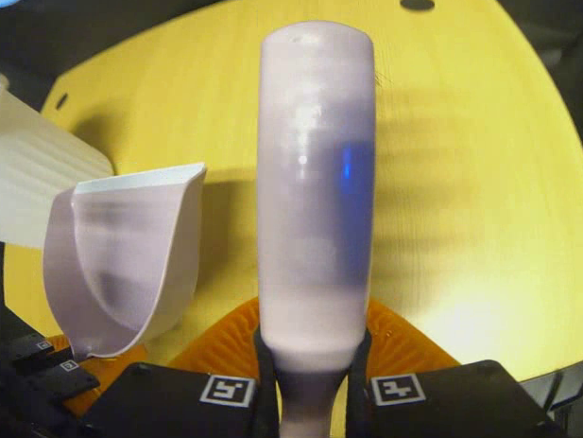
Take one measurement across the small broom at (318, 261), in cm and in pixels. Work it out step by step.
Physical size ≈ 3.6 cm
Opposite edges: (258, 260), (370, 263)
Size in the image = √((370 - 258)² + (263 - 260)²) = 112 px
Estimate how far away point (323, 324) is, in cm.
8.8
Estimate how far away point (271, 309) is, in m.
0.094
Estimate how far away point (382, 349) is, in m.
0.090
